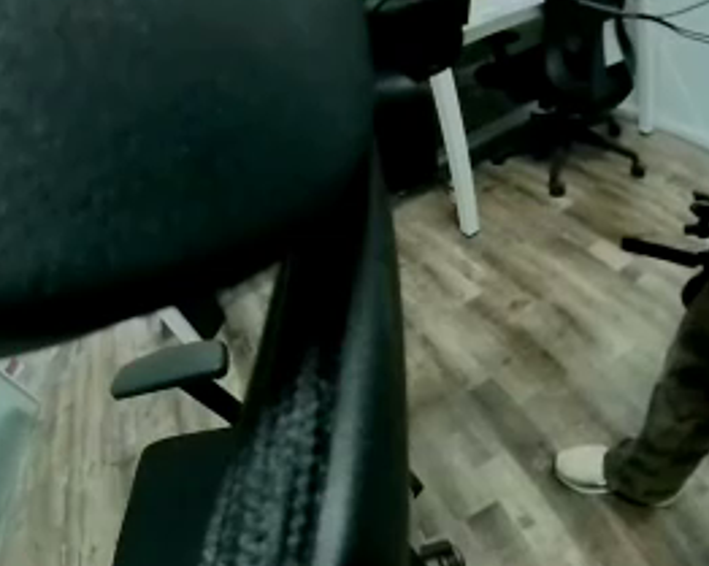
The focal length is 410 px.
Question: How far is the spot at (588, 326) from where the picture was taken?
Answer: 123 centimeters

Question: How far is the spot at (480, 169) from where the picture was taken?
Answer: 203 centimeters

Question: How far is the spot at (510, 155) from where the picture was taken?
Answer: 204 centimeters

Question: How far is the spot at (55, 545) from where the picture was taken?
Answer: 108 centimeters

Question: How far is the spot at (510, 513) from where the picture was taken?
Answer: 89 centimeters

